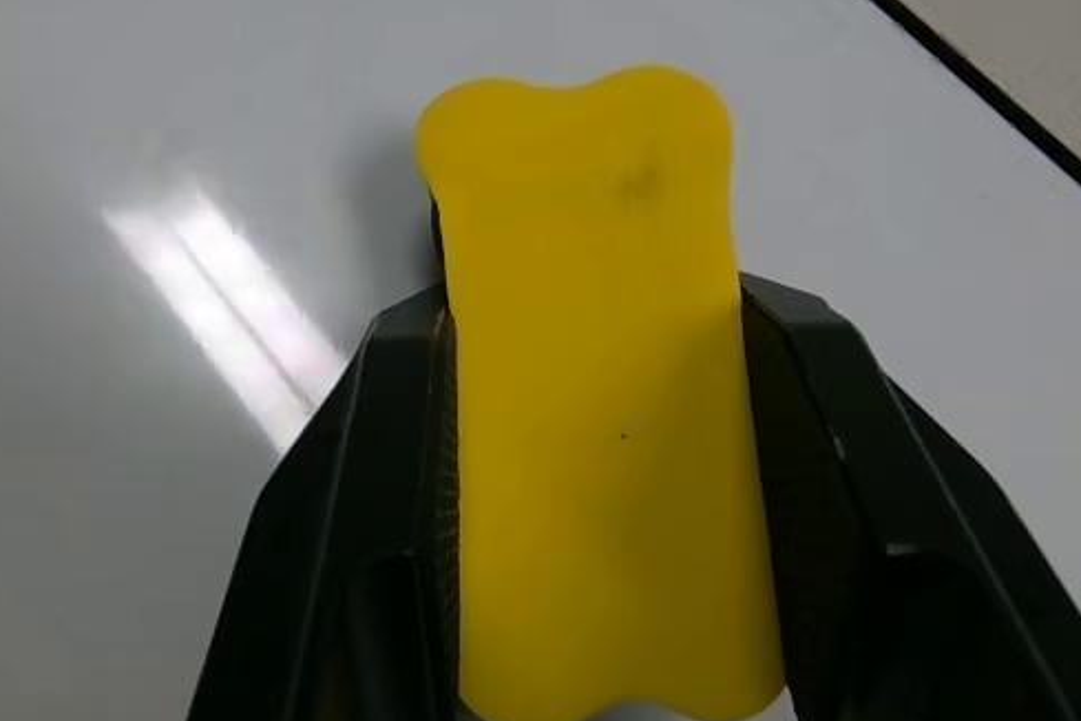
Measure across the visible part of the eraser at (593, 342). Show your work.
True span: about 6.1 cm
Edges: (572, 86), (623, 701)
Span in the image = sqrt((623 - 572)^2 + (701 - 86)^2) = 617 px
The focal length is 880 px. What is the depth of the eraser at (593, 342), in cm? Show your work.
Distance = focal length * true span / span in the image = 880 * 6.1 / 617 = 8.7 cm
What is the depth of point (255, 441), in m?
0.102
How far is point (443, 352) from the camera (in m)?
0.082
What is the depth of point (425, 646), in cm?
6.3
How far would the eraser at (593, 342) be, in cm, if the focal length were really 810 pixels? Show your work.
Distance = focal length * true span / span in the image = 810 * 6.1 / 617 = 8.0 cm
